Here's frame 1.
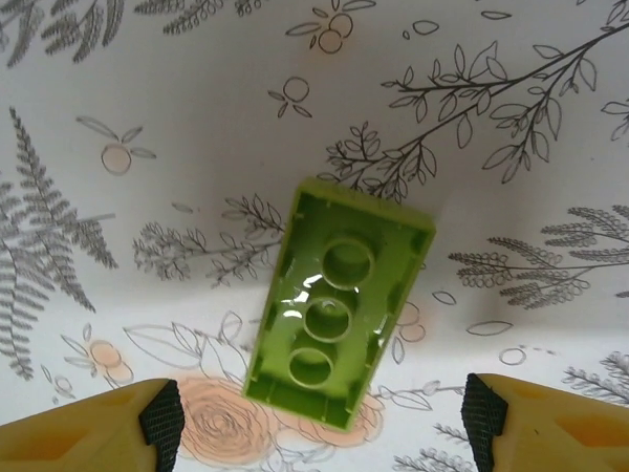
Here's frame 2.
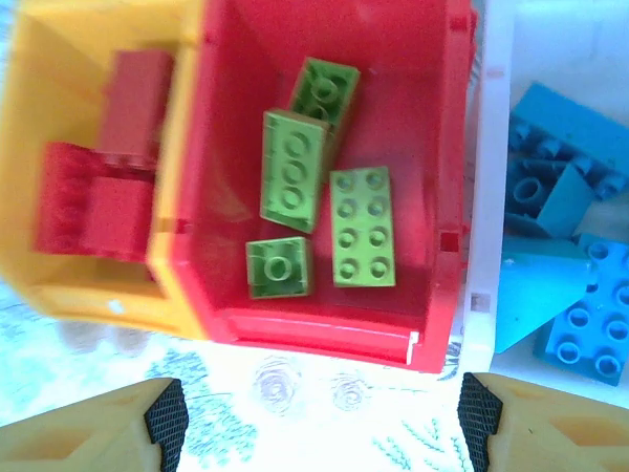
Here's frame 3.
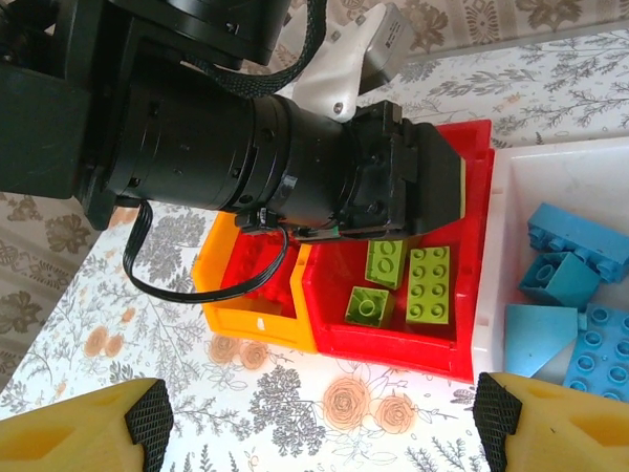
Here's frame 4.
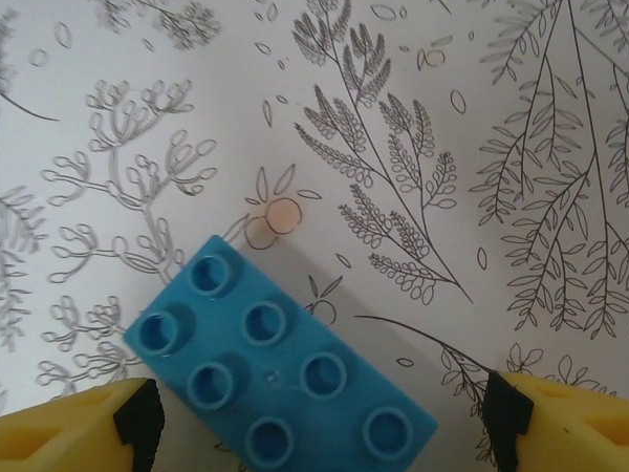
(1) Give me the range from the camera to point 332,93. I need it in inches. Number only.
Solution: 4.9
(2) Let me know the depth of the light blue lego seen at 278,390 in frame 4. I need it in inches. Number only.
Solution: 3.3
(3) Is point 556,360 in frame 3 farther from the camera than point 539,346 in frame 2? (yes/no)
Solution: yes
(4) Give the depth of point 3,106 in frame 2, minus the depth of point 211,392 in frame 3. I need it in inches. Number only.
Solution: -6.4
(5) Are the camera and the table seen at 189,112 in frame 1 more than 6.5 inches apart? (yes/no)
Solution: no
